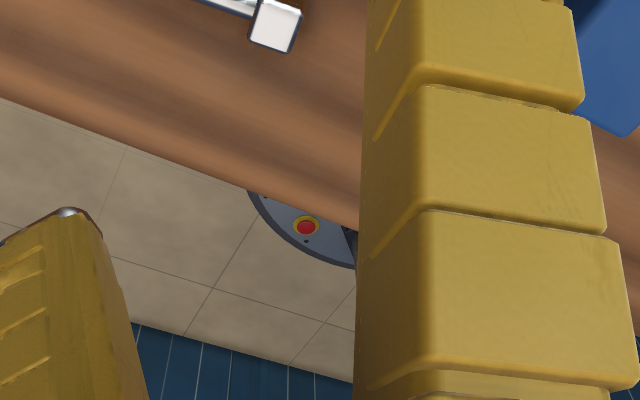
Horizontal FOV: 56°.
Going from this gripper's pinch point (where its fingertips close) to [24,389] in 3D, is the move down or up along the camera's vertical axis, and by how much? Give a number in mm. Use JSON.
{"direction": "down", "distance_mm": 42}

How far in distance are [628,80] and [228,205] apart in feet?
3.971

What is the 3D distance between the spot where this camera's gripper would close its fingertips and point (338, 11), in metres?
0.145

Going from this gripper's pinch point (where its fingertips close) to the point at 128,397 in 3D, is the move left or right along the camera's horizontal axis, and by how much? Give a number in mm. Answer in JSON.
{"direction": "left", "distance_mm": 34}

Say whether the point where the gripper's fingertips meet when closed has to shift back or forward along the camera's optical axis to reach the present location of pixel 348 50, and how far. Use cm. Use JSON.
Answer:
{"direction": "forward", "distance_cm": 13.7}

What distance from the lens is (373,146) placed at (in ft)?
0.216

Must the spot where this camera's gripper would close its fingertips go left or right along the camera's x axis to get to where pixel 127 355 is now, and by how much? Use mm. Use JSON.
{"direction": "left", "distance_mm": 38}

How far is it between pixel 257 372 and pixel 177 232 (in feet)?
1.774

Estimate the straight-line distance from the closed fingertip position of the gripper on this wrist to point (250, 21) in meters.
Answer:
0.134

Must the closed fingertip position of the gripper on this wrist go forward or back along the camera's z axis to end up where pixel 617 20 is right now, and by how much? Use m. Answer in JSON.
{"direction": "forward", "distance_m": 0.076}

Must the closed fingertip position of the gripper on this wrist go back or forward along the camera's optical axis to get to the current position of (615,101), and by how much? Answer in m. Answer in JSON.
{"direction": "forward", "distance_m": 0.099}

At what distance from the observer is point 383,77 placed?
0.209 ft

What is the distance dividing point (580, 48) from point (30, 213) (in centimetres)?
140.0

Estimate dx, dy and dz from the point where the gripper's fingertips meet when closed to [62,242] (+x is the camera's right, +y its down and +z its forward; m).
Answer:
(-0.059, 0.019, -0.007)

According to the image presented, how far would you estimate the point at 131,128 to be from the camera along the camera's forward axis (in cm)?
30.3

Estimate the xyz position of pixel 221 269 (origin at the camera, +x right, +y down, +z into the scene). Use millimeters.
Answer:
(-250, 176, 1536)

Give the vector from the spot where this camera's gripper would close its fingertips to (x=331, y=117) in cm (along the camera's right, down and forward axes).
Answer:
(0.4, -3.1, 16.1)

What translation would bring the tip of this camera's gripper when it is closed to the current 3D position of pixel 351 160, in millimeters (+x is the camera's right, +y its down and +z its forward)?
(15, -11, 179)

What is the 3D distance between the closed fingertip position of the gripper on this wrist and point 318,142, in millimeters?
172

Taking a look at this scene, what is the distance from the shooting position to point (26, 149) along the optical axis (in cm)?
127.7
